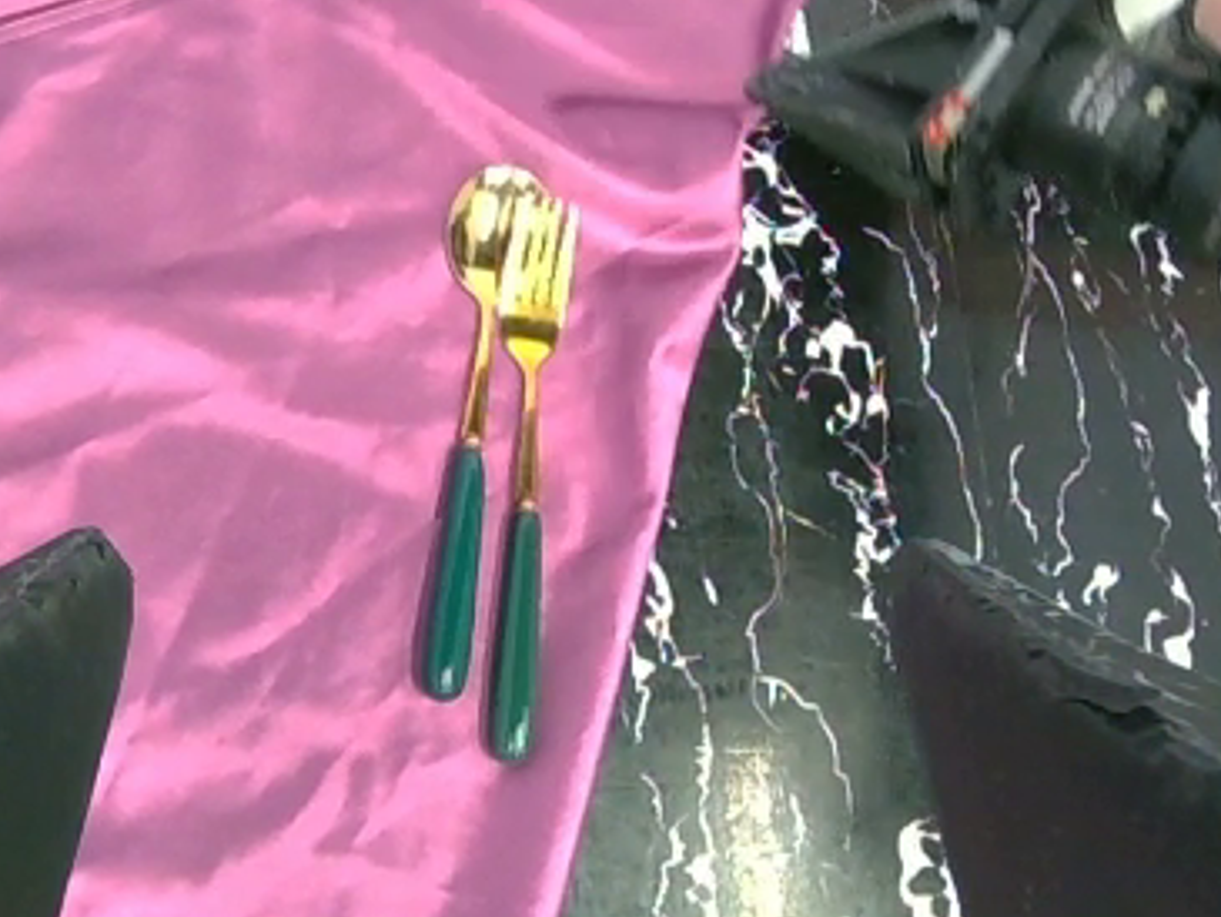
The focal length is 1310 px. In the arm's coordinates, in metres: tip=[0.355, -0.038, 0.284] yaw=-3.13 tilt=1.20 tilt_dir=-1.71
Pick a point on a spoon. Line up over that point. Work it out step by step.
Spoon: at (480, 225)
Where the gripper would land: (189, 707)
Error right in the image: about 0.084 m
Error up in the image: about 0.169 m
Image right, in the arm's axes = (cos(yaw), sin(yaw)) = (cos(-3.13), sin(-3.13)) = (-1.000, -0.012)
Image up, in the arm's axes = (-sin(yaw), cos(yaw)) = (0.012, -1.000)
Move = error right * image right + error up * image up = 0.084 * (-1.000, -0.012) + 0.169 * (0.012, -1.000) = (-0.082, -0.170) m
Goal = tip + move = (0.355, -0.038) + (-0.082, -0.170) = (0.273, -0.208) m
Length of the move = sqrt((-0.082)^2 + (-0.170)^2) = 0.189 m
Lined up already (within 0.02 m)? 0.189 >= 0.02, so no
